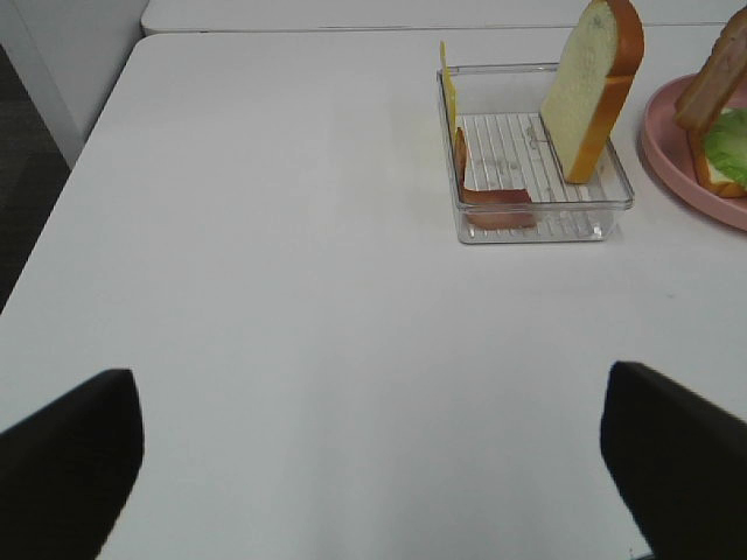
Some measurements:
Find the gripper-frame vertical offset from the pointing axis to the top bread slice at <602, 53>. Answer: 5.9 cm up.
Can you tell how far the top bread slice at <602, 53> is from the camera? Answer: Approx. 44.7 cm.
Side of the top bread slice at <602, 53> with respect to the end effector: left or right? Answer: Right.
